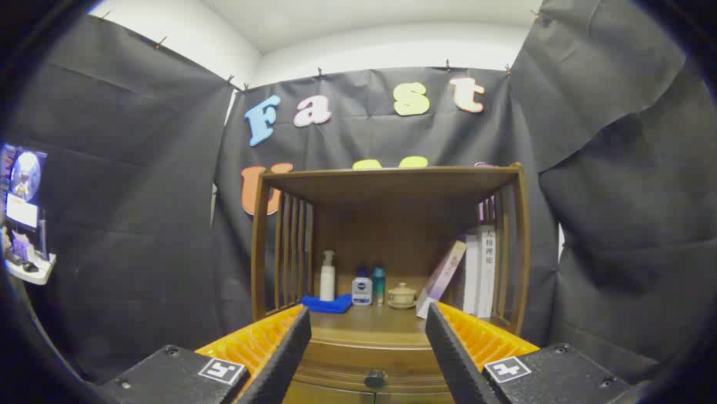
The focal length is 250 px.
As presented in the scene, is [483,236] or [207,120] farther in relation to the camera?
[207,120]

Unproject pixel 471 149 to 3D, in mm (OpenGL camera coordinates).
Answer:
(557, 302, -1123)

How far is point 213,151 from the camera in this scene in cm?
123.1

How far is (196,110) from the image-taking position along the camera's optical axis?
112.8 cm

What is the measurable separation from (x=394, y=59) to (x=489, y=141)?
1364 mm

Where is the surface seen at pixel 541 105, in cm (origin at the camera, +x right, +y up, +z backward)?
(88.0, 55.2, -87.5)

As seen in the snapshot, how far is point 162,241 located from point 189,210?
9.42 inches

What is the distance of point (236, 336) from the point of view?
0.093 m

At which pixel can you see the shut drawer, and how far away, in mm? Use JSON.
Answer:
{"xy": [370, 365], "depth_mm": 375}

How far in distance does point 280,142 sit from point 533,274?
4.899 feet

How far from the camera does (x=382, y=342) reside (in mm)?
414

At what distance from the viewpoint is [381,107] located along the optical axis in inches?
50.87

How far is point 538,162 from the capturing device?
94.5 centimetres

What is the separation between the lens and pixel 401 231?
2.539 ft

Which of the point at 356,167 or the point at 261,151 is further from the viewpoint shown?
the point at 261,151

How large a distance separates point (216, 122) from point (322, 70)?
0.844 m

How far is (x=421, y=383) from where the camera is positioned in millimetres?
366
